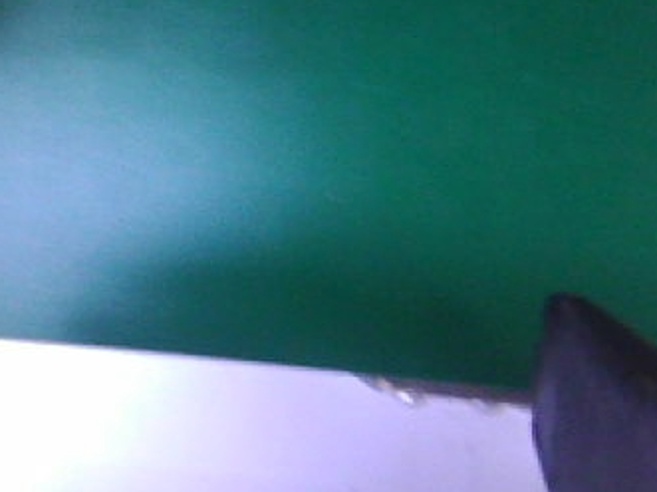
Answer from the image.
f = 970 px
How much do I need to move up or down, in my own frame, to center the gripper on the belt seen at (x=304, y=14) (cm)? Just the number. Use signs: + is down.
-1.7
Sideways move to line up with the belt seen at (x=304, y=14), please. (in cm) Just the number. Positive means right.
+1.1
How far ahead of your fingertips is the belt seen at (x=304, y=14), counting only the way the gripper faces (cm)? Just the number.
10.4
